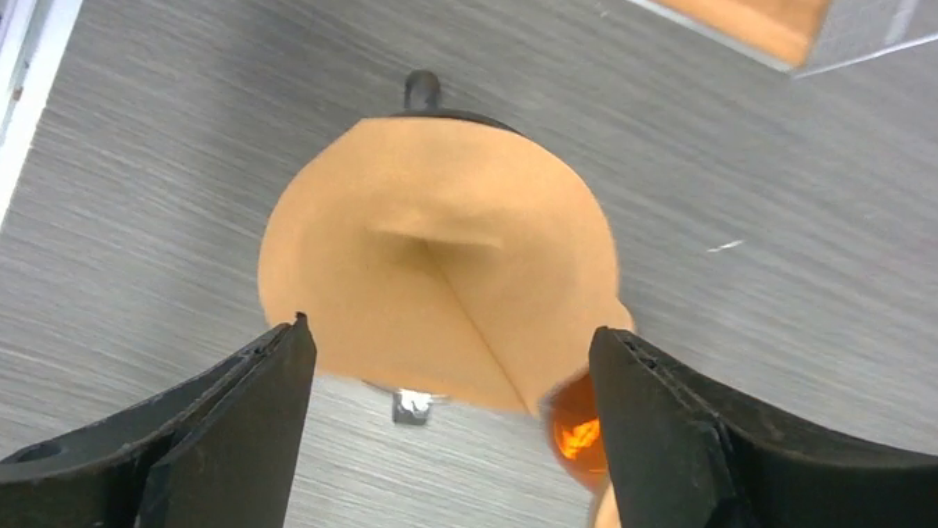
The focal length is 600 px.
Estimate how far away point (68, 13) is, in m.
0.340
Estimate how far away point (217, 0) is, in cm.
34.8
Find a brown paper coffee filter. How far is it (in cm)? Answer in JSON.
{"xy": [481, 253], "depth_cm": 22.7}
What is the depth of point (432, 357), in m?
0.206
